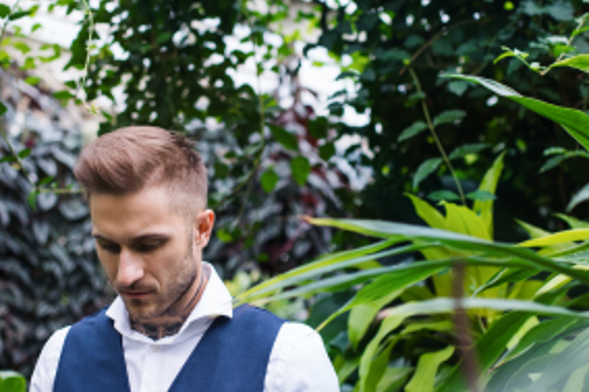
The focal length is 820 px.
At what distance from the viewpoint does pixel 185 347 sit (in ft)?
4.72

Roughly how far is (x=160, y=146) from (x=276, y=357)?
43 centimetres

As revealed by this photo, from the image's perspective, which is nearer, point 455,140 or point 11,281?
point 455,140

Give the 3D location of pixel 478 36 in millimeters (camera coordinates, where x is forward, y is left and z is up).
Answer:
(2082, -455, 394)

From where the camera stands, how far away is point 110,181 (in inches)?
54.9

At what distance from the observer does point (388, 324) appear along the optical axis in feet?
4.50

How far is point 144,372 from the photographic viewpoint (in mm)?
1416

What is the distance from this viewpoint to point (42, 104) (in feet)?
18.3

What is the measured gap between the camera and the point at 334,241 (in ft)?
7.76

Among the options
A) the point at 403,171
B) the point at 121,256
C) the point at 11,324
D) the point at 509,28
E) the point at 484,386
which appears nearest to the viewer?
the point at 484,386

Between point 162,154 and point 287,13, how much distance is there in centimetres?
124

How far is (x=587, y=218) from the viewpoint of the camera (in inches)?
93.1

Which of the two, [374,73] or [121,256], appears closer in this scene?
[121,256]

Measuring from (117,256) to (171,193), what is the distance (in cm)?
14

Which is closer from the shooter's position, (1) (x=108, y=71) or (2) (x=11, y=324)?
(1) (x=108, y=71)

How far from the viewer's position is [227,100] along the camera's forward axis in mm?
2560

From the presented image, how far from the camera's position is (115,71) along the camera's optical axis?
2563 millimetres

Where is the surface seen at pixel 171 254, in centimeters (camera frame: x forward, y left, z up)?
(142, 21, -10)

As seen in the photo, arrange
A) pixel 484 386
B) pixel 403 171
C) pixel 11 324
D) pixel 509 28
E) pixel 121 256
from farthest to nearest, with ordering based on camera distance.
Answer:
pixel 11 324 → pixel 403 171 → pixel 509 28 → pixel 121 256 → pixel 484 386

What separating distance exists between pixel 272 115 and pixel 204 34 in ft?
1.30

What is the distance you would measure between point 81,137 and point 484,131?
376cm

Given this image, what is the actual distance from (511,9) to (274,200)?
2.99 metres

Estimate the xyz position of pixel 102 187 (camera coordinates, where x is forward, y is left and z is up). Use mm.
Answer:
(1403, 328, 13)
